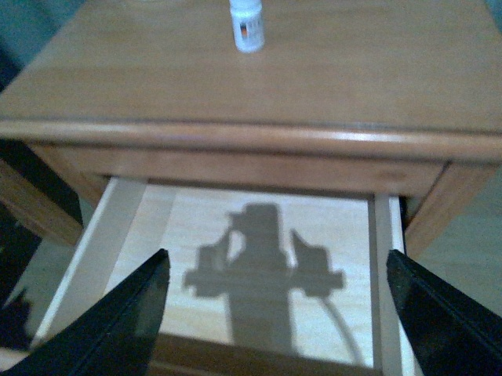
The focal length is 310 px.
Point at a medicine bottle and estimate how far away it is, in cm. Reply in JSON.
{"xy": [252, 35], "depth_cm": 29.2}
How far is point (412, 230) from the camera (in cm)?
35.2
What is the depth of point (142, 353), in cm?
8.1
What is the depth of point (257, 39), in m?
0.30
